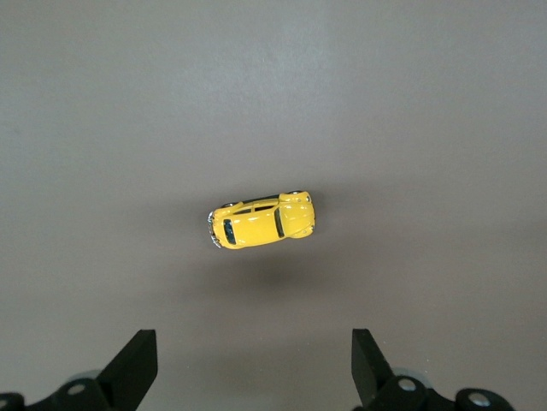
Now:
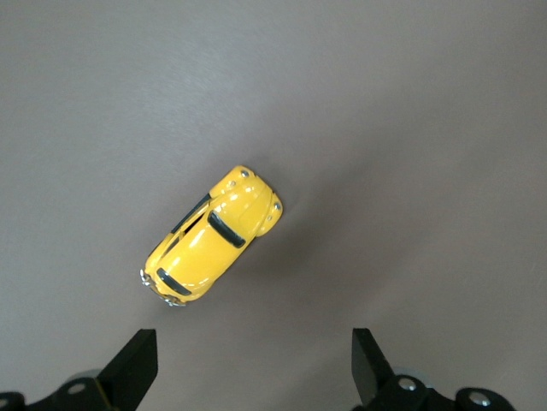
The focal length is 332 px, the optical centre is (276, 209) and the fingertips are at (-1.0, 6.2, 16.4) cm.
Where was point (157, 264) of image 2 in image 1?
[226, 215]
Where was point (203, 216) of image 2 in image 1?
[272, 207]
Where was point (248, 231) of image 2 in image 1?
[289, 231]
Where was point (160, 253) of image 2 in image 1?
[231, 210]
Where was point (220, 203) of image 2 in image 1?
[284, 206]
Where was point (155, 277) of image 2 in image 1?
[219, 221]
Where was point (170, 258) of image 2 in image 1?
[235, 217]
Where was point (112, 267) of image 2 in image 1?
[194, 199]
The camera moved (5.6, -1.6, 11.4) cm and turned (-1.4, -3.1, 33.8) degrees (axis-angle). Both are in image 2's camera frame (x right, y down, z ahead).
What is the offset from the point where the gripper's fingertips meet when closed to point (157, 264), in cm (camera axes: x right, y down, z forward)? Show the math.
Same point in image 1: (226, 215)
Lens distortion: small
With the camera's turn undone = (226, 215) rotated by (1.4, 3.1, -33.8) degrees = (253, 229)
Parallax in x = 253 - 157 = 96 px
Pixels from centre = 253 - 276 = -23 px
Depth = (focal length × move right - pixels from centre × move ahead) / parallax = (332 × 5.6 - (-23) × 11.4) / 96 = (1859.2 - (-262.2)) / 96 = 2121.4 / 96 = 22.1 cm
Right of the camera = (x - centre x) × depth / focal length = (157 - 276) × 22.1 / 332 = -7.9 cm
Down from the camera = (y - centre y) × depth / focal length = (264 - 209) × 22.1 / 332 = 3.7 cm
From the fingertips = (right, down, depth) - fingertips = (-7.9, 3.7, 22.1) - (-1.0, 6.2, 16.4) = (-6.9, -2.5, 5.7) cm
Between the fingers? no
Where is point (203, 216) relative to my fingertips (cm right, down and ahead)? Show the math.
Same point in image 1: (272, 207)
Lens distortion: small
With the camera's turn undone = (272, 207) rotated by (1.4, 3.1, -33.8) degrees = (286, 197)
Parallax in x = 286 - 203 = 83 px
Pixels from centre = 286 - 276 = 10 px
Depth = (focal length × move right - pixels from centre × move ahead) / parallax = (332 × 5.6 - 10 × 11.4) / 83 = (1859.2 - 114) / 83 = 1745.2 / 83 = 21.0 cm
Right of the camera = (x - centre x) × depth / focal length = (203 - 276) × 21.0 / 332 = -4.6 cm
Down from the camera = (y - centre y) × depth / focal length = (216 - 209) × 21.0 / 332 = 0.4 cm
From the fingertips = (right, down, depth) - fingertips = (-4.6, 0.4, 21.0) - (-1.0, 6.2, 16.4) = (-3.6, -5.8, 4.6) cm
Between the fingers? no
